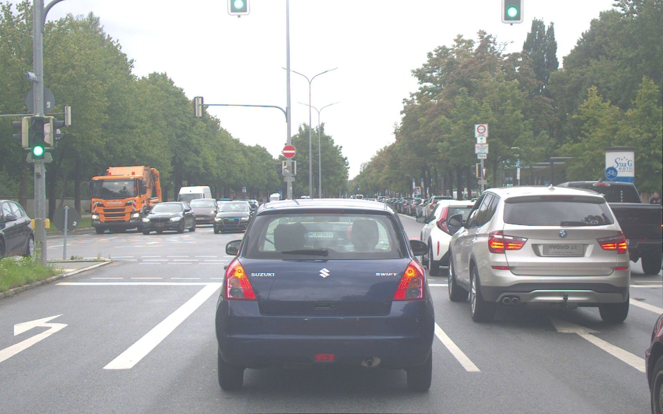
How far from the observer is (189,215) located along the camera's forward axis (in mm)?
53968

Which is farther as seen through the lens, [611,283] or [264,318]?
[611,283]

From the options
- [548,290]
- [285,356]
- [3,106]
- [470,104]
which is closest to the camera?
[285,356]

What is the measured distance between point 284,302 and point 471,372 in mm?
2355

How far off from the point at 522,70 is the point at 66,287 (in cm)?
5465

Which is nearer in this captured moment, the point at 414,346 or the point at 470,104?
the point at 414,346

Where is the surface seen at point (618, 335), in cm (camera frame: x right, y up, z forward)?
(324, -148, 1324)

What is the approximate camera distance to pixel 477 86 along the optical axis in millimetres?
74211

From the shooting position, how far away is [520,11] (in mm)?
24161

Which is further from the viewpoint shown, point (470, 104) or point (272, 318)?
point (470, 104)

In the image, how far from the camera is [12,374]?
33.2 ft

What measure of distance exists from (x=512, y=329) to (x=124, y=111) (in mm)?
61635

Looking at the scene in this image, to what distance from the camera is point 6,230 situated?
26937 mm

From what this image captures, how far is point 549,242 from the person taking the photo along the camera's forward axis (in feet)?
43.8

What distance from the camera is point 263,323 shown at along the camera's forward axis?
28.0ft

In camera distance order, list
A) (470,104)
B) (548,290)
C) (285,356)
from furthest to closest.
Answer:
(470,104) → (548,290) → (285,356)

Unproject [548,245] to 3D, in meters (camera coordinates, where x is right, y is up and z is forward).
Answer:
(2.49, -0.49, 13.46)

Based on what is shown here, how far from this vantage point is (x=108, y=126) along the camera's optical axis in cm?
6786

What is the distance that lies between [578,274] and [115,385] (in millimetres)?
5995

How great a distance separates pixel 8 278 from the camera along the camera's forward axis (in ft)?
58.5

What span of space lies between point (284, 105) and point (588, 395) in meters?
44.7

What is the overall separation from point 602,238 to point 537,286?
3.01 ft

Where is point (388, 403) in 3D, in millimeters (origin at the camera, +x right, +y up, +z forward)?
(437, -1465, 8678)
